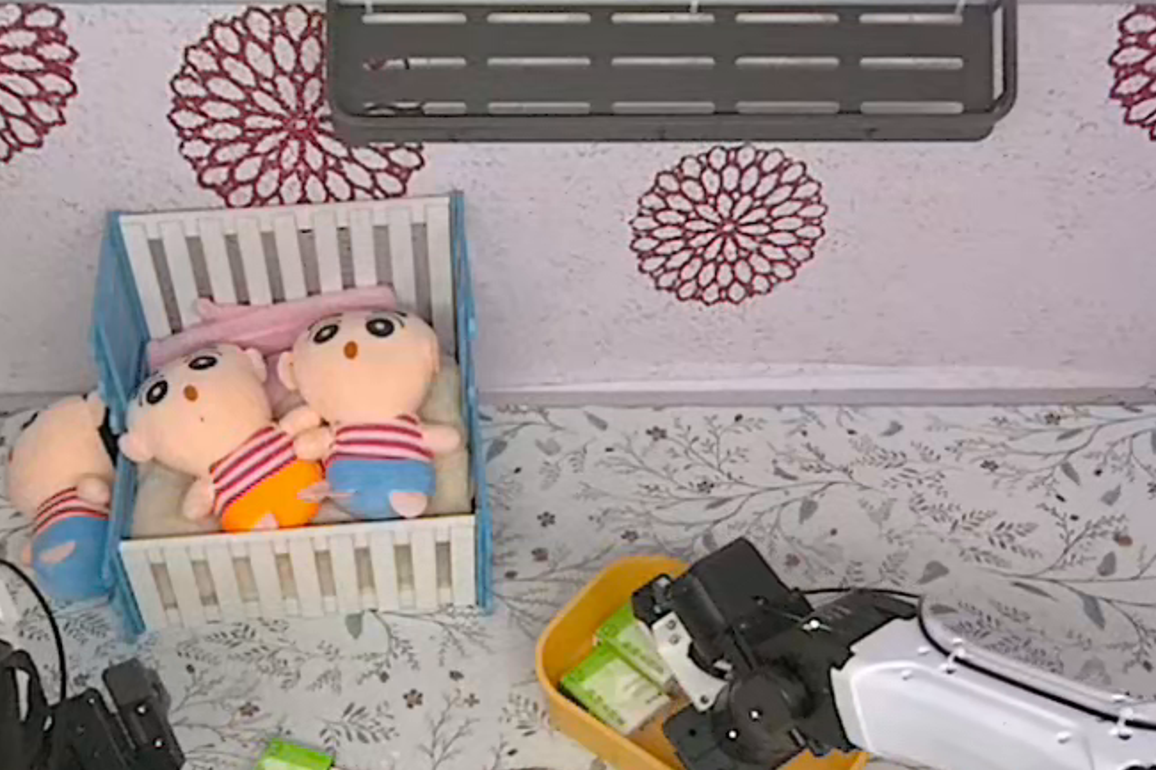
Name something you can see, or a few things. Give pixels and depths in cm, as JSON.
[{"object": "pink pillow in crib", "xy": [264, 324], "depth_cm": 115.2}, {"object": "blue white toy crib", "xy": [287, 388], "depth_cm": 107.0}, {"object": "plush doll orange shorts", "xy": [214, 422], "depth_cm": 103.7}, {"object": "plush doll outside crib", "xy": [57, 450], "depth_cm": 108.6}, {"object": "plush doll blue shorts", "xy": [363, 383], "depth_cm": 104.9}]
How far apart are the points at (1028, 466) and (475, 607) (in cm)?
52.6
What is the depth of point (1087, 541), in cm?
113.9
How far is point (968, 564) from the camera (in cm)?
112.6
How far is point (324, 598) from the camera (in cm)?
106.7
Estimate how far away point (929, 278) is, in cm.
120.1
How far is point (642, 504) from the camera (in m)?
1.170
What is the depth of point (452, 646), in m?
1.068
